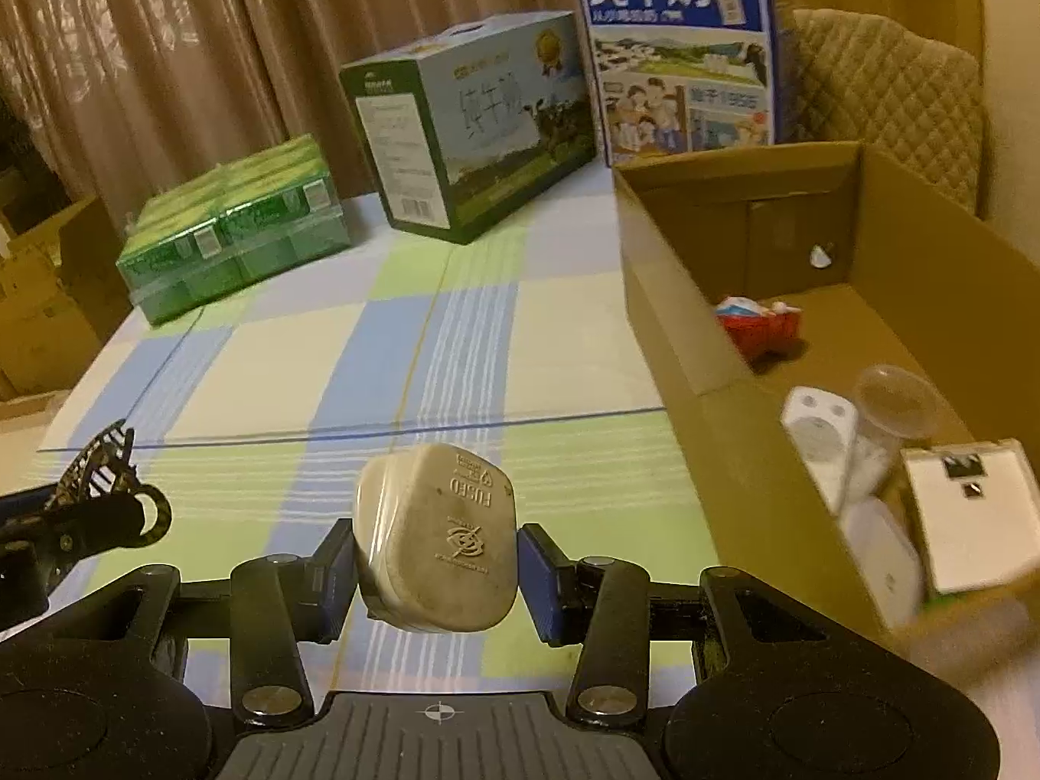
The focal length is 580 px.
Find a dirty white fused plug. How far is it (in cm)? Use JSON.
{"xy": [433, 509], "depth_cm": 12.9}
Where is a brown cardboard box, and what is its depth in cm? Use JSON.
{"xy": [918, 288], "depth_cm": 29.2}
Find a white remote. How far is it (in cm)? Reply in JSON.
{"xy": [820, 422], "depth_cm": 25.1}
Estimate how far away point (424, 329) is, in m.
0.486
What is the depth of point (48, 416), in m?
1.118
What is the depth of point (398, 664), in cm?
26.9
